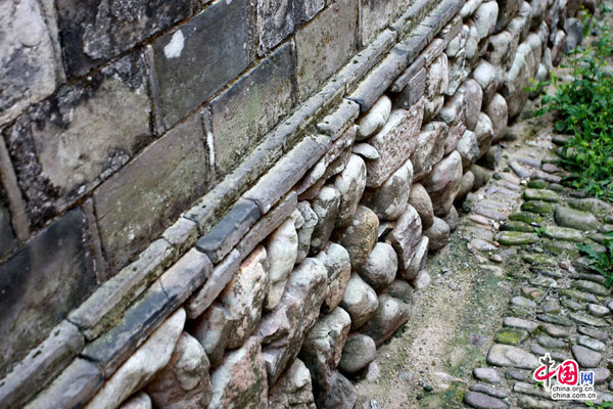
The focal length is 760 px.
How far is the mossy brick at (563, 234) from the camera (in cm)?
426.6
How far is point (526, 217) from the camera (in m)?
4.45
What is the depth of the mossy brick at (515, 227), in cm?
438.3
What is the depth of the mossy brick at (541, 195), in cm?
460.9
